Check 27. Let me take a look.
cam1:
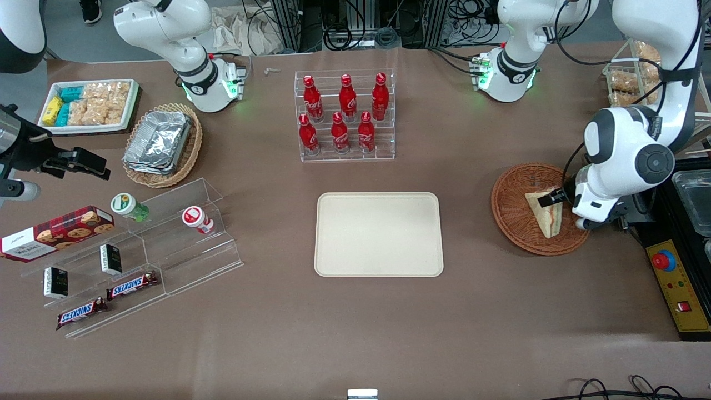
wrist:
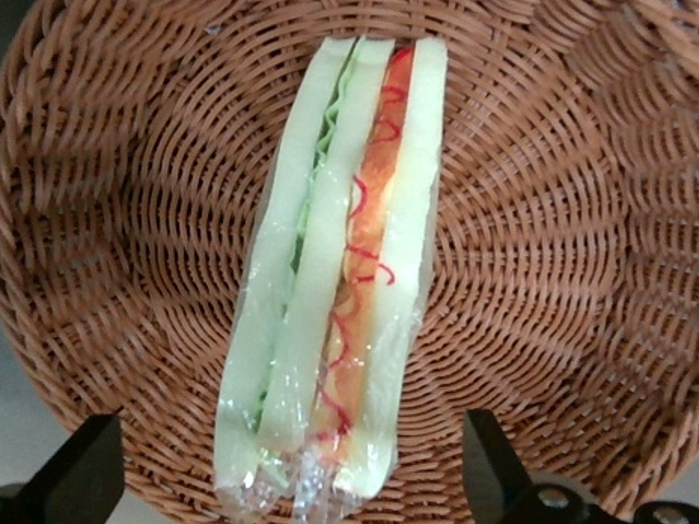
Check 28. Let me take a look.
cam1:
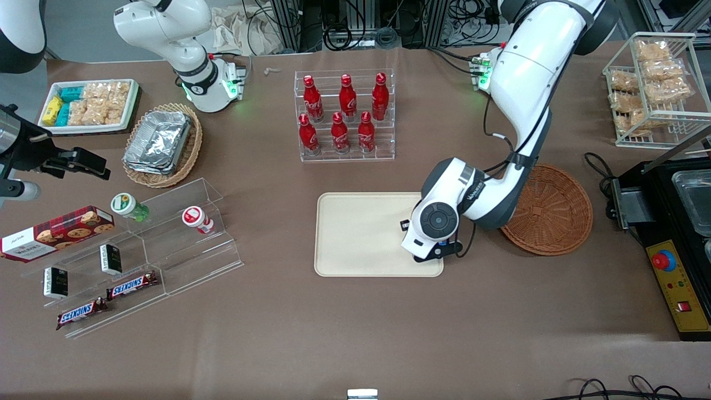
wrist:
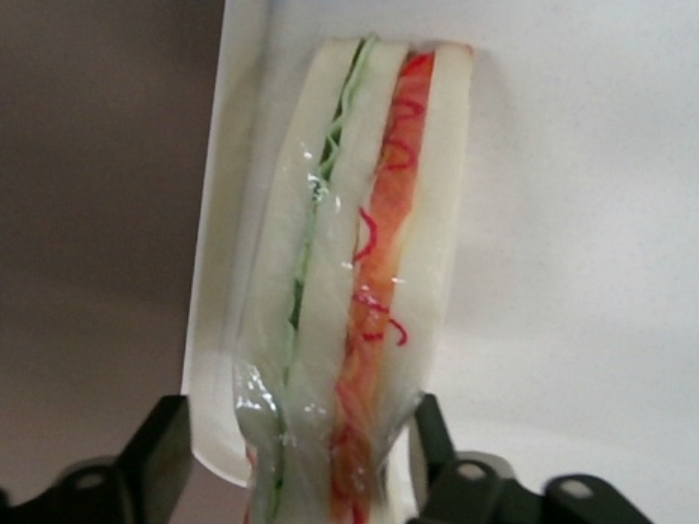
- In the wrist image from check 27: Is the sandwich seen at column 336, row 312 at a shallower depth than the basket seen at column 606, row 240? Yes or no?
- yes
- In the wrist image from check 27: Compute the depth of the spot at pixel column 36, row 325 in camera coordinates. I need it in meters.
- approx. 0.244 m
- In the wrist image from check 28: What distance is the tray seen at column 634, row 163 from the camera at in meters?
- approx. 0.180 m
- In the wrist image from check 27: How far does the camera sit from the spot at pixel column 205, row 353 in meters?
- approx. 0.286 m
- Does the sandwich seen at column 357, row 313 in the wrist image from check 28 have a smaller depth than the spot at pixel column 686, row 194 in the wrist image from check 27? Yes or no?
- yes
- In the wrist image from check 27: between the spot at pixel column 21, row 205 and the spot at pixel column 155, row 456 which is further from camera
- the spot at pixel column 155, row 456
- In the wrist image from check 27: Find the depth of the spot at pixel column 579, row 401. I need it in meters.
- approx. 0.263 m
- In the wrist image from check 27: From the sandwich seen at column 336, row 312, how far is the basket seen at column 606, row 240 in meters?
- approx. 0.135 m
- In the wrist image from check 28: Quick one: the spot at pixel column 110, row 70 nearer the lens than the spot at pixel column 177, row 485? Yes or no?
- no
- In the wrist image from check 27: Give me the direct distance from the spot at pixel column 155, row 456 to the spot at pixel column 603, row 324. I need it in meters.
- approx. 0.210 m
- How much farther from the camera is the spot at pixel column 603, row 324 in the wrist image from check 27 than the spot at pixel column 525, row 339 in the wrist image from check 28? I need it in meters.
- 0.036 m
